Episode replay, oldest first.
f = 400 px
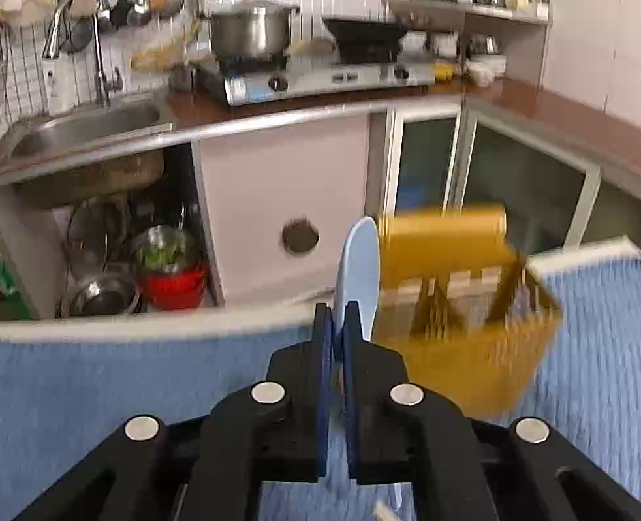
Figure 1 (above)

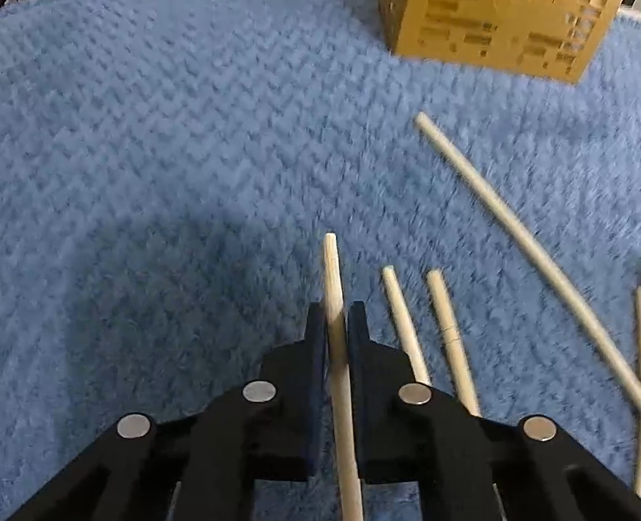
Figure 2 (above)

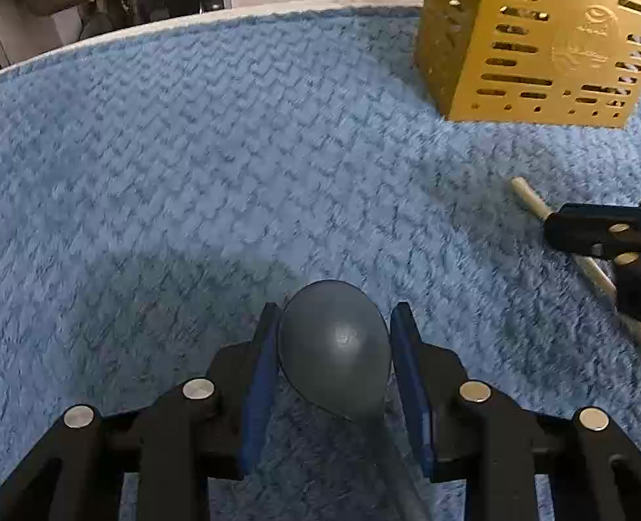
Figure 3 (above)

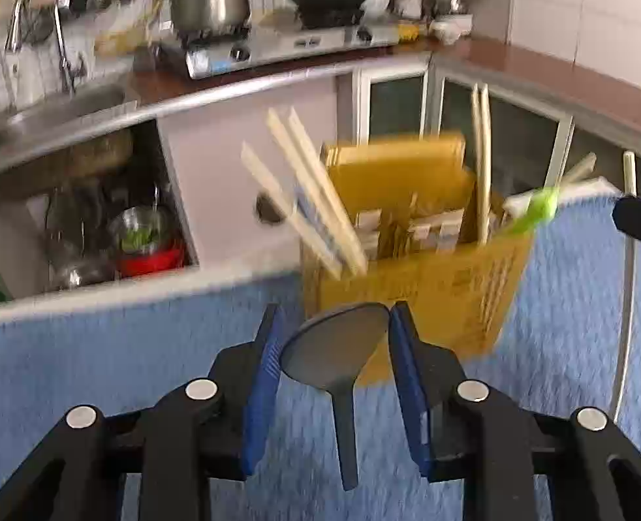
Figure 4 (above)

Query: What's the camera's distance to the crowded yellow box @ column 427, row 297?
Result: 254 mm from the camera.
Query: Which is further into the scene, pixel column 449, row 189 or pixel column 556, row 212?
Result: Pixel column 556, row 212 sits farther back.
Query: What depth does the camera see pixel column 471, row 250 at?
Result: 236 mm.
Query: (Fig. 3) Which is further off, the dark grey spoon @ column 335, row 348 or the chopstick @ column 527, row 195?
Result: The chopstick, by depth.
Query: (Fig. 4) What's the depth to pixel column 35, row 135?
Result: That's 803 mm.
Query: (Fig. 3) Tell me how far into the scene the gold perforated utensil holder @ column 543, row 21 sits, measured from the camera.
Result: The depth is 156 mm.
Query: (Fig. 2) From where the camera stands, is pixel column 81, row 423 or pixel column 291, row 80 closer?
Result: Pretty sure it's pixel column 81, row 423.
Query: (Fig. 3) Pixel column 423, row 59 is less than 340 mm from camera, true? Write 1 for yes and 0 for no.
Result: 1
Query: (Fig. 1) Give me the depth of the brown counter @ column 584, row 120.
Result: Looks like 1095 mm.
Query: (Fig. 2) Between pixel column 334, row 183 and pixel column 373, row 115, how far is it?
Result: roughly 52 mm
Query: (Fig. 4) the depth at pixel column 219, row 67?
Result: Somewhere near 939 mm.
